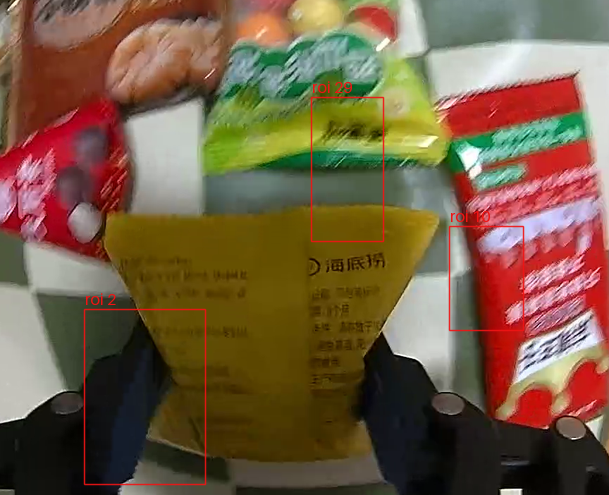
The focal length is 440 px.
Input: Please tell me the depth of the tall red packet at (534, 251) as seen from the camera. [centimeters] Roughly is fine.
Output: 13
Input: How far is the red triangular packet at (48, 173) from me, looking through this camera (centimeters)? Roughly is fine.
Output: 13
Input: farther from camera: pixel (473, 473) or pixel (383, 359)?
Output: pixel (383, 359)
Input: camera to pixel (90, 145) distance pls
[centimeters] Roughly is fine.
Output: 13
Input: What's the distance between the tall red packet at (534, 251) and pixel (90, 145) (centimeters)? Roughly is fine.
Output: 15
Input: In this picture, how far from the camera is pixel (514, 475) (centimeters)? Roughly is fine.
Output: 7
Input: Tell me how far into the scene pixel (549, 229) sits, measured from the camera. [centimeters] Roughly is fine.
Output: 13
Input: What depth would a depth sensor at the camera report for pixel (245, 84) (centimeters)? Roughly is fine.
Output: 13
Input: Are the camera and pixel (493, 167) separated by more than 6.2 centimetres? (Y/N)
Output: Y
